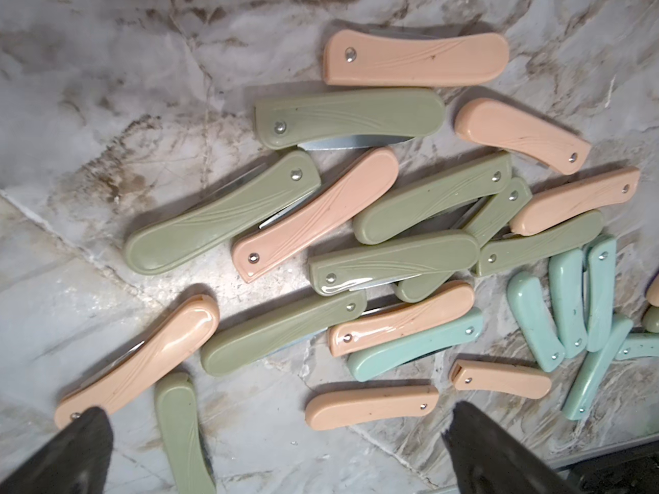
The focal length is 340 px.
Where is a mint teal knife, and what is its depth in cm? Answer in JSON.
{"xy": [369, 362], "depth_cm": 21.4}
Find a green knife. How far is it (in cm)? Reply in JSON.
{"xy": [253, 339], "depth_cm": 18.6}
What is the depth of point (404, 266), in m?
0.19
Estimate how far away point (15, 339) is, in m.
0.16
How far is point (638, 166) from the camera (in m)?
0.24
